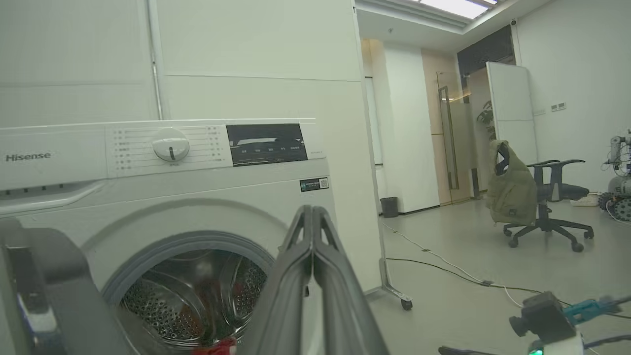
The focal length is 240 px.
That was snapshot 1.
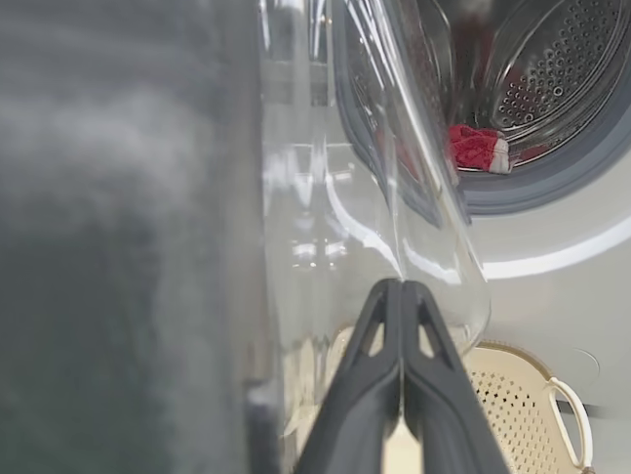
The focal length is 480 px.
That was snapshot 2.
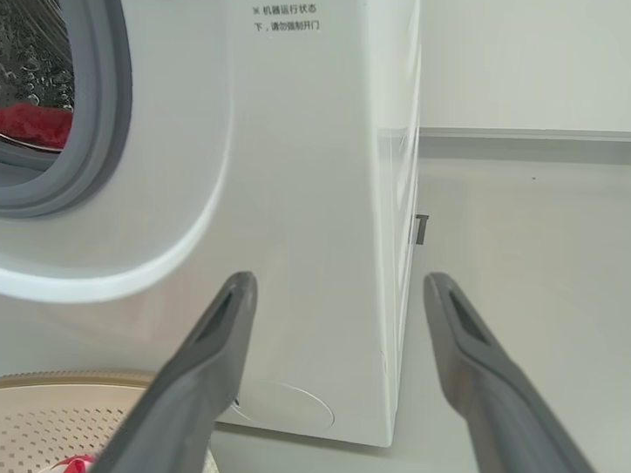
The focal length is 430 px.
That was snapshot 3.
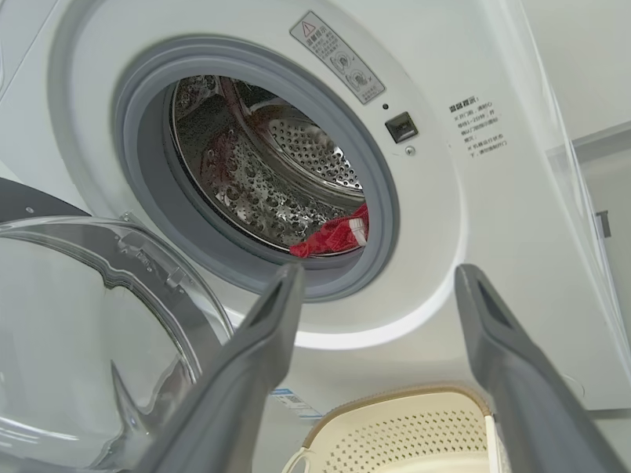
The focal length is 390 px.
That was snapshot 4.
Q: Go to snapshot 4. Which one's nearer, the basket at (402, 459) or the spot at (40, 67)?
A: That would be the spot at (40, 67).
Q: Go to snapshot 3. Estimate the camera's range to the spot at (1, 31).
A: I'd say 0.59 metres.
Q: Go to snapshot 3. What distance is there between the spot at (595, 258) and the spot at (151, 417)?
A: The distance is about 0.72 metres.
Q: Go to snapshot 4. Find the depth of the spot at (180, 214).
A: Somewhere near 0.54 metres.
